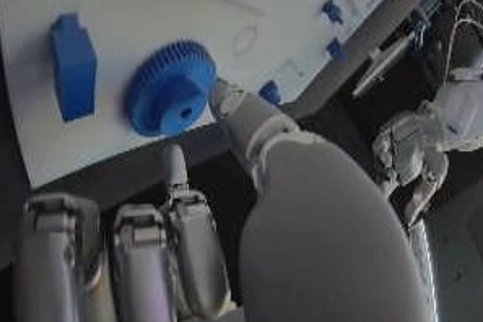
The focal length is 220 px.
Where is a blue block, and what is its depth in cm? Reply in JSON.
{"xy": [73, 64], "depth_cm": 4.9}
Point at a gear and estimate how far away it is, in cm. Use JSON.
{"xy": [171, 87], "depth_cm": 11.0}
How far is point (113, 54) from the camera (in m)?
0.083
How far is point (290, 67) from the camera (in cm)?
24.6
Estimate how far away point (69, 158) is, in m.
0.112
